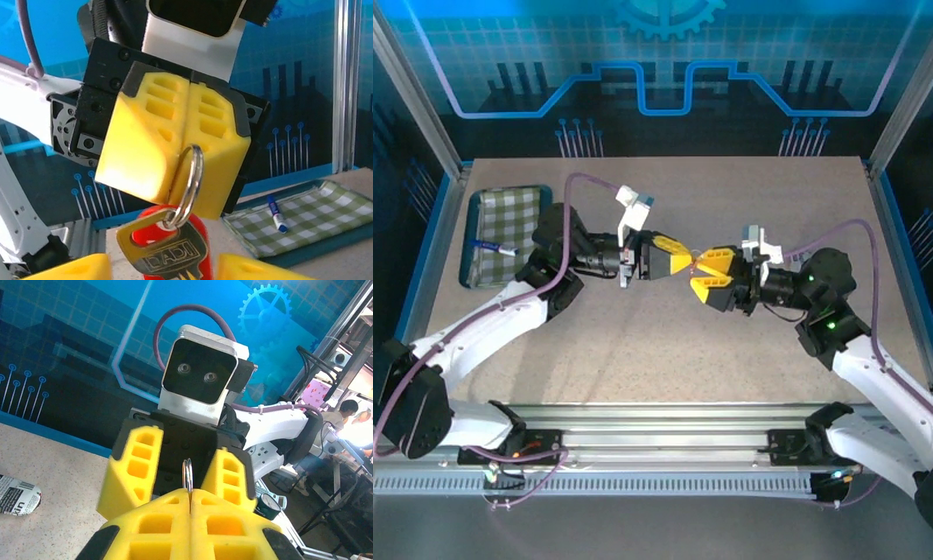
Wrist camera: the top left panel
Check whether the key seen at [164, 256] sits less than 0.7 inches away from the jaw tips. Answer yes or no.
Yes.

